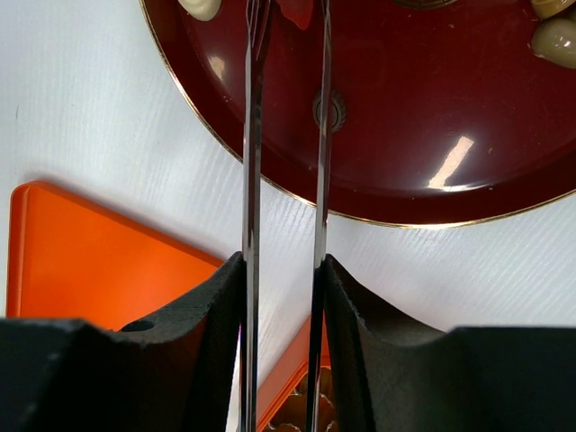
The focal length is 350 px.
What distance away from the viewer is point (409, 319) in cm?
7.8

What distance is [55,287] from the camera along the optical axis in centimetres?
30.8

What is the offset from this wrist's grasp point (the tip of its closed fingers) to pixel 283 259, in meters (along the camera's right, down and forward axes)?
(-0.002, 0.014, 0.110)

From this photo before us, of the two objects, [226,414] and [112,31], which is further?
[112,31]

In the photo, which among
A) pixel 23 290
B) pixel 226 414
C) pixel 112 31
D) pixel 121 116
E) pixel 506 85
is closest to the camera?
pixel 226 414

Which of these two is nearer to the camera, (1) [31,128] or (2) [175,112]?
(2) [175,112]

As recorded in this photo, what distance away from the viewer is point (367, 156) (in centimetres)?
21.5

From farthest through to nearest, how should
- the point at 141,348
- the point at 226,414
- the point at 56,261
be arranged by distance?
the point at 56,261 > the point at 226,414 > the point at 141,348

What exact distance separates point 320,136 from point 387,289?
121 millimetres

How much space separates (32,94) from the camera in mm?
240

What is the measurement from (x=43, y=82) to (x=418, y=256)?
0.28 metres

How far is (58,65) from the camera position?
229 mm

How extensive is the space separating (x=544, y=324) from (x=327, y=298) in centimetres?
23.1

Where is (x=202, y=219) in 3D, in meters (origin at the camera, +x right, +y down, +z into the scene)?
(-0.063, 0.003, 0.257)

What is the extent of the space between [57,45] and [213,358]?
24.6 cm

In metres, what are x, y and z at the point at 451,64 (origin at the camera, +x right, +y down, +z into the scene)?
(0.088, -0.082, 0.190)

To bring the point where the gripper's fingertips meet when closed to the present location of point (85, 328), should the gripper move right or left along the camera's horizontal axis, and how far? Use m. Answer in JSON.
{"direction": "left", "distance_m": 0.017}

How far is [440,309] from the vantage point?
254 mm

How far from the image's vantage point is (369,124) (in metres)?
0.21

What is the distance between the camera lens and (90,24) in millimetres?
216

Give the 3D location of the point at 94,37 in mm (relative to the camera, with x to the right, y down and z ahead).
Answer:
(-122, -112, 219)

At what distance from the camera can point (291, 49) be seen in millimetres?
200

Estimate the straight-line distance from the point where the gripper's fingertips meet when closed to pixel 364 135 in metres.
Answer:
0.10

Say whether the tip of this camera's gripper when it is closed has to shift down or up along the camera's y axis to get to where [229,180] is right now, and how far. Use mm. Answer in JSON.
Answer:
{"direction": "up", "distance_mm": 42}

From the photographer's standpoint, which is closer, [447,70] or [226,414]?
[226,414]

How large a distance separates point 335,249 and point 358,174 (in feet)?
0.19

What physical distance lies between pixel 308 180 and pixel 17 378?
196mm
